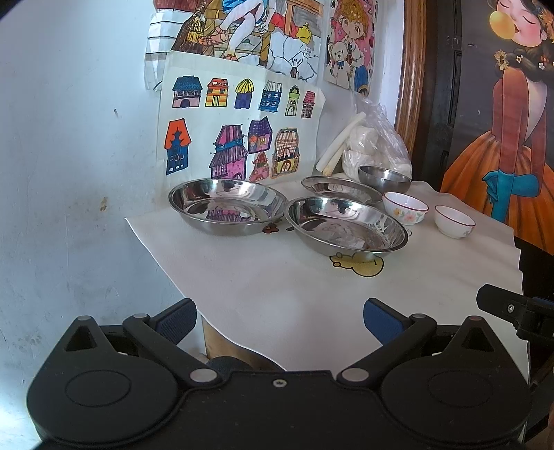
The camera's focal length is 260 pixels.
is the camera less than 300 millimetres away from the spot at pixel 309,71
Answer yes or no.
No.

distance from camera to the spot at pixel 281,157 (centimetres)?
51.8 centimetres.

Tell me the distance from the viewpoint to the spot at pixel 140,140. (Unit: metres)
0.299 metres.

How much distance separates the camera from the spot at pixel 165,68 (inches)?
10.8 inches.

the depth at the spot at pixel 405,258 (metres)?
0.316 metres.

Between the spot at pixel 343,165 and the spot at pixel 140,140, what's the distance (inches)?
20.0 inches.

